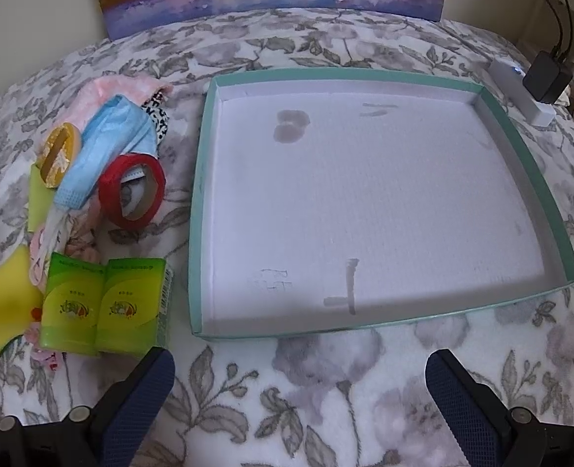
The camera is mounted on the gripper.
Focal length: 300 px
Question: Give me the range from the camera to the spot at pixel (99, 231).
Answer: roughly 219 millimeters

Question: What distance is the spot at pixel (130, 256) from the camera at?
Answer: roughly 209 millimeters

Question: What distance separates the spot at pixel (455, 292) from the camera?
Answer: roughly 185 millimeters

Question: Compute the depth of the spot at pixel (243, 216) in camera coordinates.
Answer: roughly 216 millimeters

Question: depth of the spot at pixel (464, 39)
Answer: roughly 375 millimeters

